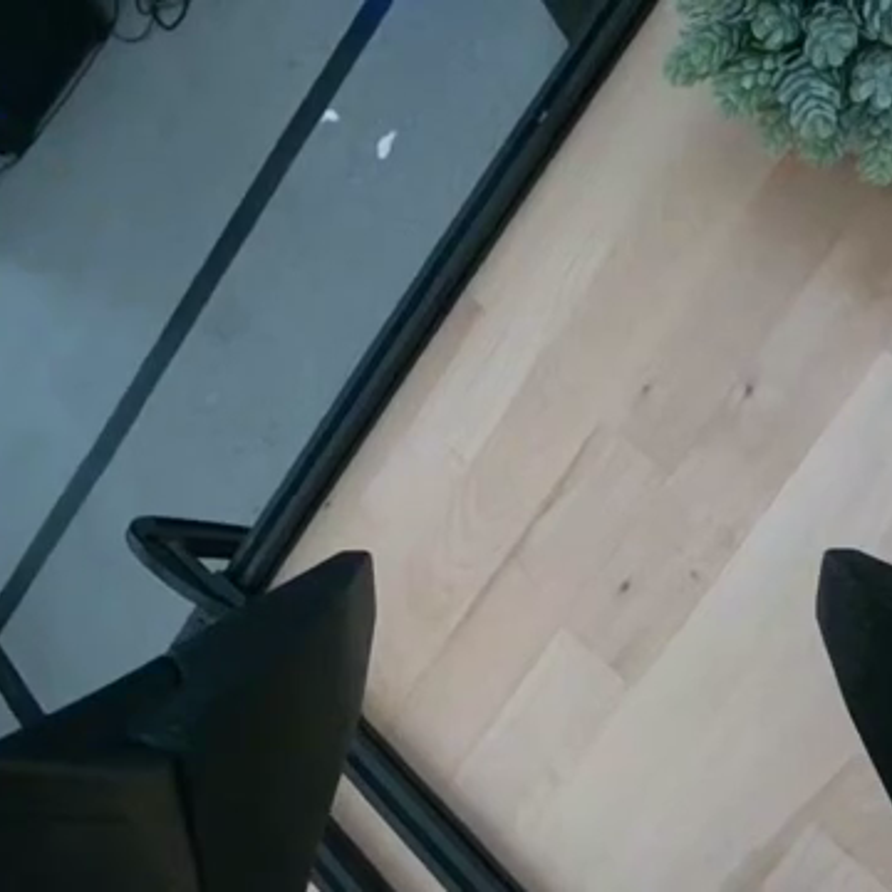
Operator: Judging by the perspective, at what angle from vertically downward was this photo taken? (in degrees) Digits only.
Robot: 31
